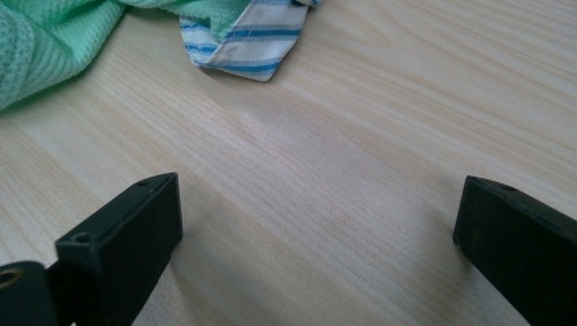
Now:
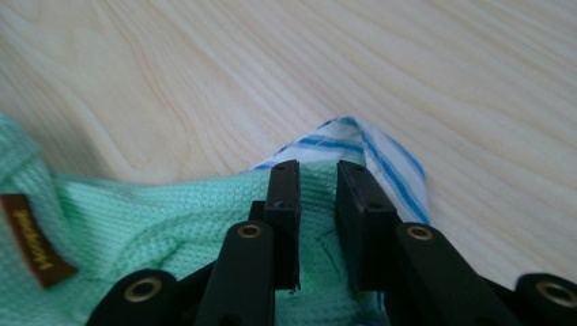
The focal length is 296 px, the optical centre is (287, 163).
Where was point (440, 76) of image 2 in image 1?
out of view
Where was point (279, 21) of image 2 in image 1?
out of view
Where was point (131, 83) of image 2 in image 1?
out of view
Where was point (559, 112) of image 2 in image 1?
out of view
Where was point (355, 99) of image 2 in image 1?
out of view
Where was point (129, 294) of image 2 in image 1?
on the gripper
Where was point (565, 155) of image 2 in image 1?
out of view
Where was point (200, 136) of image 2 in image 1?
out of view
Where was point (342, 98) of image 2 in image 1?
out of view
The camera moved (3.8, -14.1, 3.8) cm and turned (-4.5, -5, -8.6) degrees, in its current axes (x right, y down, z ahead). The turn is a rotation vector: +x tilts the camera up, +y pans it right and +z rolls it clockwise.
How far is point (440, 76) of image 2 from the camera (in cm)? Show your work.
In image 1: out of view, so can't triangulate
Estimated depth ~ 14.2 cm
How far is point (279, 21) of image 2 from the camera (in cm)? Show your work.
In image 1: out of view, so can't triangulate
Estimated depth ~ 15.7 cm
